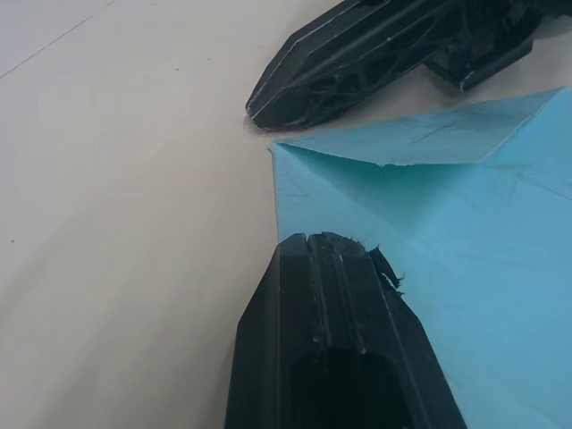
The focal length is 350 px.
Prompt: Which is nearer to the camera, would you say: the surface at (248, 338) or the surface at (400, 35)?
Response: surface at (248, 338)

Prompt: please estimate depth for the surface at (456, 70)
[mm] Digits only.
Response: 121

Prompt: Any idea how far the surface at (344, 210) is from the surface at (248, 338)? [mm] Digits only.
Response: 51

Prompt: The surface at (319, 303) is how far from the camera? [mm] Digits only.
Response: 61

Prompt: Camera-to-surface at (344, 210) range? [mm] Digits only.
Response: 103

